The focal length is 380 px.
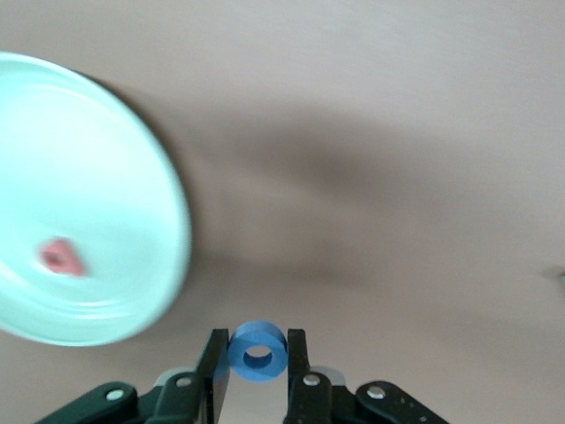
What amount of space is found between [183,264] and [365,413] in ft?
0.618

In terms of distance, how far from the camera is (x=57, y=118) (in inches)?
9.41

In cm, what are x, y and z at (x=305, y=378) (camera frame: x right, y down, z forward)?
(0.7, 5.2, 11.7)

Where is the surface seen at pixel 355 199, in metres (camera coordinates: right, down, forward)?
(0.046, -0.008, 0.237)

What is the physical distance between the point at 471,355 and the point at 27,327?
0.320m

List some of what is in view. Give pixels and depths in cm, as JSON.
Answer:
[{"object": "pale green plate", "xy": [112, 146], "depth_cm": 24.0}]

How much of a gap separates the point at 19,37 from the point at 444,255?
299 mm

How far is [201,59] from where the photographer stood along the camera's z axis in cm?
22.0

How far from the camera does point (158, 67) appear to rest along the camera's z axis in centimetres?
22.4

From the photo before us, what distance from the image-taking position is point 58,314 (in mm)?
281

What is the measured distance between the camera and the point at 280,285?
264 mm

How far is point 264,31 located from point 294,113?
0.158 ft

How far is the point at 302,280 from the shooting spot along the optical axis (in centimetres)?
26.1

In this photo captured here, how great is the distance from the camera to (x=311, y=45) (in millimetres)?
210

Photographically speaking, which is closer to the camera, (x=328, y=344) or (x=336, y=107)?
(x=336, y=107)

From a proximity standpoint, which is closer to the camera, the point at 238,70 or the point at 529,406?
the point at 238,70

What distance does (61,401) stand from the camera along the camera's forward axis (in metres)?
0.331

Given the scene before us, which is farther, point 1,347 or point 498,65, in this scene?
point 1,347
